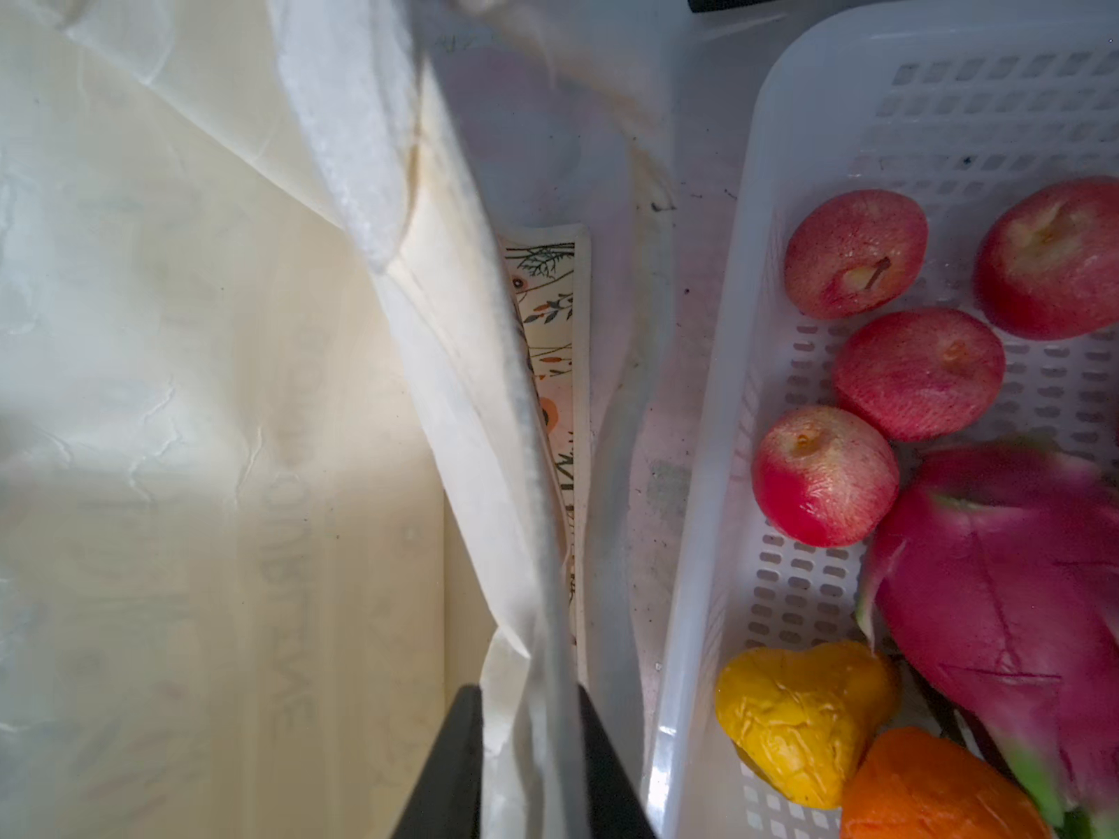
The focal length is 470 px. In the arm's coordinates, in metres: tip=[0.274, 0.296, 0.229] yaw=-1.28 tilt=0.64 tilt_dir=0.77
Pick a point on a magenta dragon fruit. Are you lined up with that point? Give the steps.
Magenta dragon fruit: at (1017, 581)
Going straight down, the gripper lands at: (617, 554)
Offset right in the image ≈ 0.151 m
Offset up in the image ≈ 0.008 m, ignoring height (the point only appears below the landing spot because of the viewpoint)
Image right, in the arm's axes = (cos(yaw), sin(yaw)) = (cos(-1.28), sin(-1.28)) = (0.287, -0.958)
Image up, in the arm's axes = (-sin(yaw), cos(yaw)) = (0.958, 0.287)
Move = offset right · image right + offset up · image up = 0.151 · (0.287, -0.958) + 0.008 · (0.958, 0.287) = (0.051, -0.142) m
New position = tip + move = (0.274, 0.296) + (0.051, -0.142) = (0.325, 0.154) m
Distance to move = √(0.051² + (-0.142)²) = 0.151 m
Lined up (within 0.02 m)? 0.151 ≥ 0.02, so no
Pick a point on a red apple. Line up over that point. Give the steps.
Red apple: at (826, 470)
Going straight down, the gripper lands at: (617, 554)
Offset right in the image ≈ 0.099 m
Offset up in the image ≈ 0.047 m
Image right, in the arm's axes = (cos(yaw), sin(yaw)) = (cos(-1.28), sin(-1.28)) = (0.287, -0.958)
Image up, in the arm's axes = (-sin(yaw), cos(yaw)) = (0.958, 0.287)
Move = offset right · image right + offset up · image up = 0.099 · (0.287, -0.958) + 0.047 · (0.958, 0.287) = (0.073, -0.081) m
New position = tip + move = (0.274, 0.296) + (0.073, -0.081) = (0.347, 0.215) m
Distance to move = √(0.073² + (-0.081)²) = 0.109 m
Already lined up (within 0.02 m)? 0.109 ≥ 0.02, so no
